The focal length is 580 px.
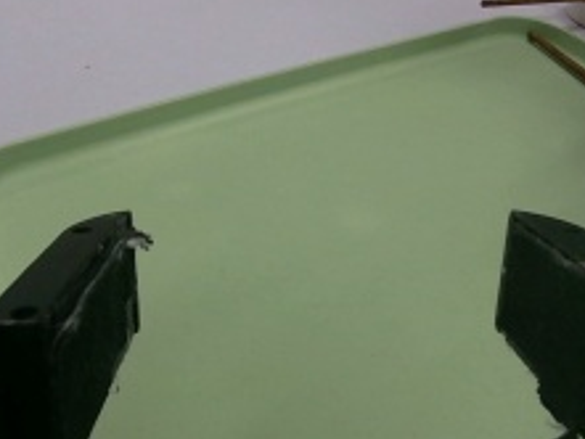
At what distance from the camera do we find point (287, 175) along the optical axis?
0.264 m

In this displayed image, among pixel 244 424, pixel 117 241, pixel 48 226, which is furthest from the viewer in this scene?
pixel 48 226

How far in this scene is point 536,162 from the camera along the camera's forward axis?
0.962 ft

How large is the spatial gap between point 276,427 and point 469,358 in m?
0.075

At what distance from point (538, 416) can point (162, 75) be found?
24.4cm

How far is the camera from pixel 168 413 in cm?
18.0

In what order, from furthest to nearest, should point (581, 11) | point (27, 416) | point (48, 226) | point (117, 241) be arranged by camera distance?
point (581, 11) → point (48, 226) → point (117, 241) → point (27, 416)

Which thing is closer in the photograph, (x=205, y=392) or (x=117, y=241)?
(x=117, y=241)

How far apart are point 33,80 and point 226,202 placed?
0.456 ft

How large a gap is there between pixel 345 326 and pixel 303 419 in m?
0.039

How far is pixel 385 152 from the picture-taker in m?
0.285

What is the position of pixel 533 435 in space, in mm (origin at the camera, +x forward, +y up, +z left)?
(190, -70, -78)

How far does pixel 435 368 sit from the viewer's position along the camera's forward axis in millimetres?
203

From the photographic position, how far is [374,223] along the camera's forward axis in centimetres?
25.0

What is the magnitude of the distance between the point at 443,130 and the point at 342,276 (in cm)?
11.9

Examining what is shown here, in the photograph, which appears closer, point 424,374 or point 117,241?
point 117,241

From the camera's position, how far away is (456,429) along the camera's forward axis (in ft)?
0.617

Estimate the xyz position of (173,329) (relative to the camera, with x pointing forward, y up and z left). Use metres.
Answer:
(0.201, -0.038, 0.042)

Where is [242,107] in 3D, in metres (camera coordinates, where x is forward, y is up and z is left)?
(0.296, 0.058, 0.026)

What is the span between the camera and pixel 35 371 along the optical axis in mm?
67

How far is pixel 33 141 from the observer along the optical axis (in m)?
0.248

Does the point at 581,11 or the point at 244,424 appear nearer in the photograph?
the point at 244,424

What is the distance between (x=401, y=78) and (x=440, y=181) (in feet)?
0.291
